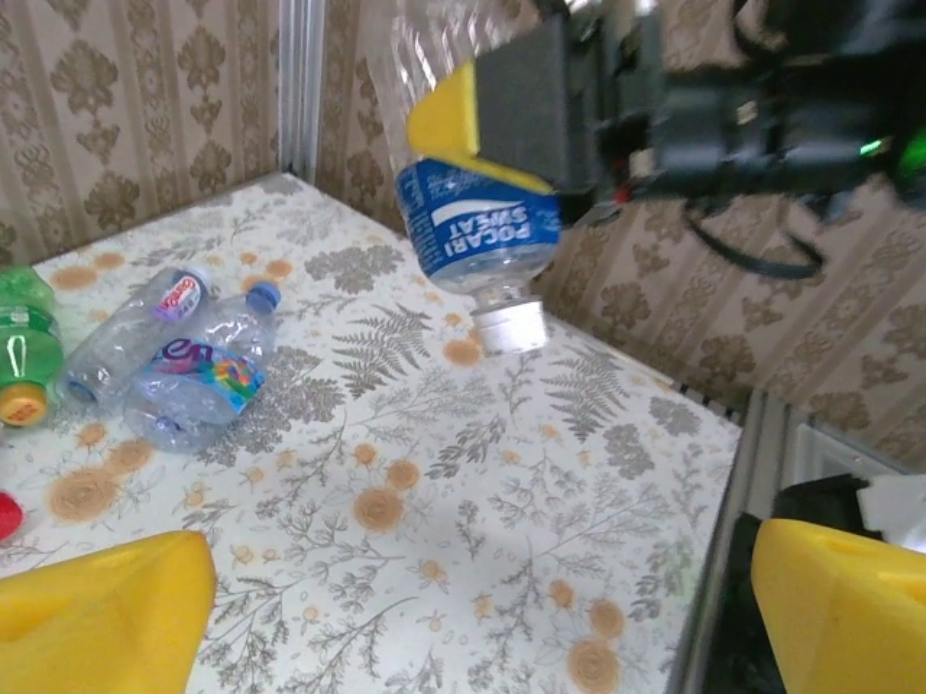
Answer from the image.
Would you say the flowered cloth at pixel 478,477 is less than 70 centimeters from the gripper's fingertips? Yes.
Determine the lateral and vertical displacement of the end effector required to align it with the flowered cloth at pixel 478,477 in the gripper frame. Right: 0.6 centimeters, down: 25.7 centimeters.
